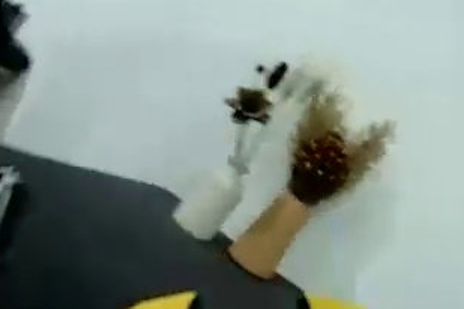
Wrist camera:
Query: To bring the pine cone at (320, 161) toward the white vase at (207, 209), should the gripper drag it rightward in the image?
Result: No
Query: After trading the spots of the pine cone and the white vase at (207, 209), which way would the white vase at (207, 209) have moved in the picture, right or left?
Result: Right
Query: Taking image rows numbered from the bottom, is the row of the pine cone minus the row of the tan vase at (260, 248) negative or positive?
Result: Positive
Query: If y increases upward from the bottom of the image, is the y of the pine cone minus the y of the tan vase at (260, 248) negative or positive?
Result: Positive
